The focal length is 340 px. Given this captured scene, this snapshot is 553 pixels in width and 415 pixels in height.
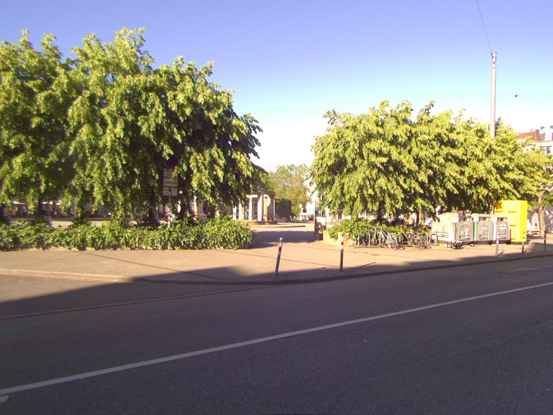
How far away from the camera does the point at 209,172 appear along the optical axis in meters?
13.4

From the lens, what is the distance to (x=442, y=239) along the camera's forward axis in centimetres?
1705

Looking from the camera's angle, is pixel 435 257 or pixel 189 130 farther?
pixel 189 130

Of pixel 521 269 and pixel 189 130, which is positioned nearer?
pixel 521 269

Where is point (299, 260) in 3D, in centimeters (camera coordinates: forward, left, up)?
(1106, -75, -166)

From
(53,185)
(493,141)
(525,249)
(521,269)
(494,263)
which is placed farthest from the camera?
(493,141)

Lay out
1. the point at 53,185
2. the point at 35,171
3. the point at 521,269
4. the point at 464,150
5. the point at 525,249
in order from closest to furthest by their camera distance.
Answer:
the point at 521,269, the point at 35,171, the point at 53,185, the point at 525,249, the point at 464,150

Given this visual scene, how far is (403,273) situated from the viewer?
899 cm

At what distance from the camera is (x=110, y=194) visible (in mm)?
13169

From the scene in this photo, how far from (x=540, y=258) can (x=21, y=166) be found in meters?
19.0

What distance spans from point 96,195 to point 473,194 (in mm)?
18224

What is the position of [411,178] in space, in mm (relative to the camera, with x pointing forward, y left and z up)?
(16063, -6519, 1344)

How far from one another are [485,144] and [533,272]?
11.7 m

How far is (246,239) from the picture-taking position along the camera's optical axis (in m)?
14.6

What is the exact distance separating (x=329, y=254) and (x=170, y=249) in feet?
19.6

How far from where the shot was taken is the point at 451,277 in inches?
327

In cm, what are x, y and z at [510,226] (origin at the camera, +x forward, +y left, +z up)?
(1898, -1357, -104)

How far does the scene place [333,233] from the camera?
16312mm

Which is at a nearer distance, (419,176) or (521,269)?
(521,269)

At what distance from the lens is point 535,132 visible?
7006 cm

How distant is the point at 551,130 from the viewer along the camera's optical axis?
6836 cm

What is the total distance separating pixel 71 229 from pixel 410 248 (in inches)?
534

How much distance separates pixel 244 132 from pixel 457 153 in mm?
10896
